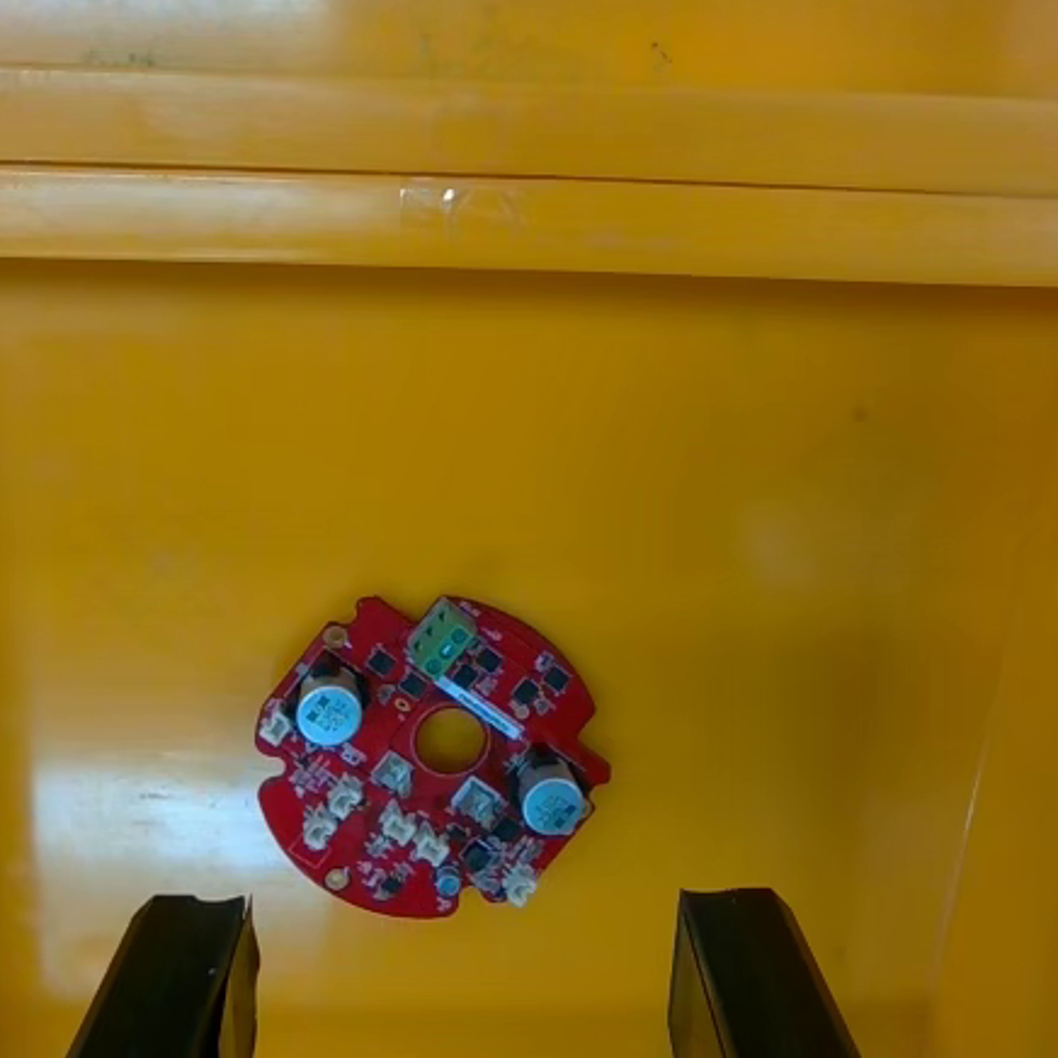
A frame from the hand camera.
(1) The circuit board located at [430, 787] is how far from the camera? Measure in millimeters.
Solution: From where the picture was taken, the circuit board located at [430, 787] is about 255mm away.
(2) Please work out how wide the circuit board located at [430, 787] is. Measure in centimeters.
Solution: The circuit board located at [430, 787] is approximately 9.0cm in width.
